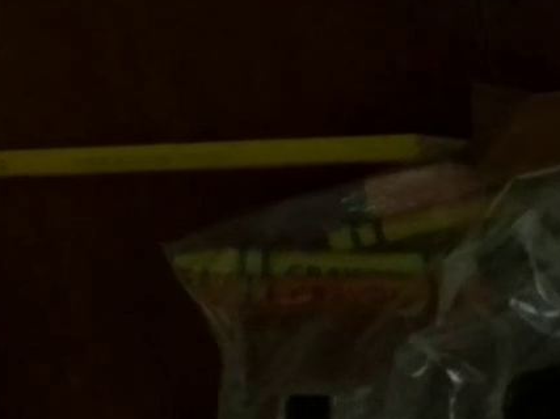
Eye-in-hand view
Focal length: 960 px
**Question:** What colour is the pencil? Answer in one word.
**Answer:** Yellow

**Question:** How far would I have to move to get from the crayon bag @ (x=345, y=280) to pixel (x=350, y=255) in a straight line? Use a full sentence.
**Answer:** Between the crayon bag @ (x=345, y=280) and pixel (x=350, y=255), the distance is 0.8 centimeters.

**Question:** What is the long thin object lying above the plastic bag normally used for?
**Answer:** Writing or drawing

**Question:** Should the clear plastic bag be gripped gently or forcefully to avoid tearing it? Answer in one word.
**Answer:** Gently

**Question:** Pixel (x=91, y=312) and pixel (x=361, y=291): which one is nearer to the camera? Use a full sentence.
**Answer:** Between pixel (x=91, y=312) and pixel (x=361, y=291), the one closer to the camera is pixel (x=361, y=291).

**Question:** Could you figure out which of the crayon bag @ (x=345, y=280) and pixel (x=555, y=368) is farther away? Use a full sentence.
**Answer:** Of the crayon bag @ (x=345, y=280) and pixel (x=555, y=368), the one with the larger depth is the crayon bag @ (x=345, y=280).

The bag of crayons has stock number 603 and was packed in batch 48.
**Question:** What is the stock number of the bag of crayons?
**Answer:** The stock number of the bag of crayons is 603.

**Question:** Find the distance between pixel (x=350, y=255) and the camera. Use a full sentence.
**Answer:** Looking through the camera, pixel (x=350, y=255) is about 25.0 centimeters away.

